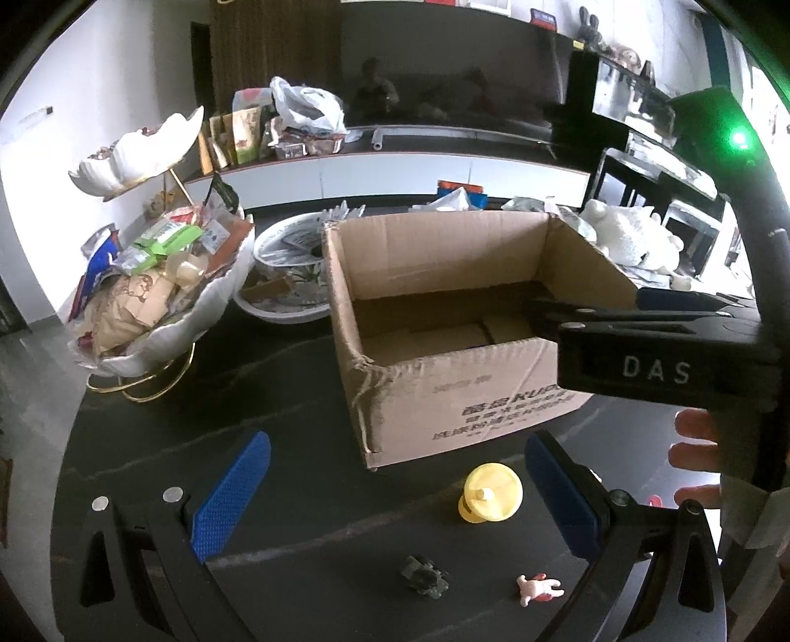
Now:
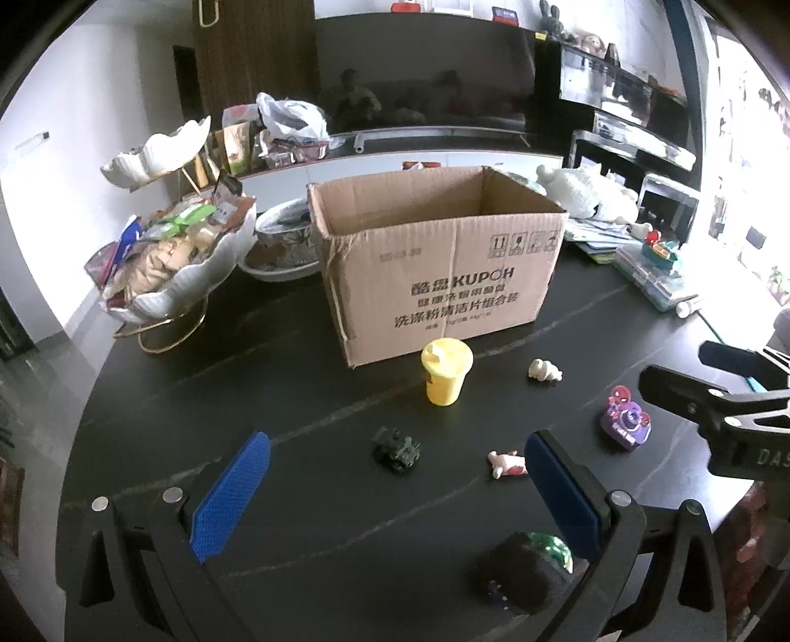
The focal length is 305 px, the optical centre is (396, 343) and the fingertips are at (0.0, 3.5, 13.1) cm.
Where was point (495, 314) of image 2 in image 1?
[544, 413]
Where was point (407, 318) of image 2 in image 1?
[448, 432]
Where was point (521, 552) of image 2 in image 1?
out of view
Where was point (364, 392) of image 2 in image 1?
[385, 498]
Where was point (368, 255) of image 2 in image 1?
[419, 387]
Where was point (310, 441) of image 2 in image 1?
[323, 557]
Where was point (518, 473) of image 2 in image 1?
[546, 600]
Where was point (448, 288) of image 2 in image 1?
[506, 404]
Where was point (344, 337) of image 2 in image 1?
[367, 450]
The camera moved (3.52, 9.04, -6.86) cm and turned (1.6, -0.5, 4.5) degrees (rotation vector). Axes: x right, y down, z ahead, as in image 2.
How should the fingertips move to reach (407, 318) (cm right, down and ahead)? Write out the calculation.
Match in image 1: (448, 432)
Lens distortion: small
Without the rotation = (448, 432) rotated by (-1.6, 0.5, -4.5) degrees = (458, 437)
Shift in y = 437 - 318 = 119 px
Pixels from centre = 437 - 343 = 94 px
Depth = (focal length * move down - pixels from centre * move ahead) / shift = (305 * 9.04 - 94 * (-6.86)) / 119 = (2757.2 - (-644.84)) / 119 = 3402.04 / 119 = 28.6 cm
Right of the camera = (x - centre x) * depth / focal length = (407 - 396) * 28.6 / 305 = 1.0 cm
Down from the camera = (y - centre y) * depth / focal length = (318 - 343) * 28.6 / 305 = -2.3 cm
From the fingertips = (right, down, depth) - fingertips = (1.0, -2.3, 28.6) - (0.0, 3.5, 13.1) = (1.0, -5.8, 15.5) cm
Would the fingertips close on that exact spot? no
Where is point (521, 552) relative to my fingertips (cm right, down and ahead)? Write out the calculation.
Match in image 1: out of view, so can't triangulate
Depth by eye ~ 14.2 cm
Right of the camera ~ 7.6 cm
Down from the camera ~ 12.7 cm
From the fingertips = (right, down, depth) - fingertips = (7.6, 12.7, 14.2) - (0.0, 3.5, 13.1) = (7.6, 9.2, 1.1) cm
Would the fingertips close on that exact spot? no
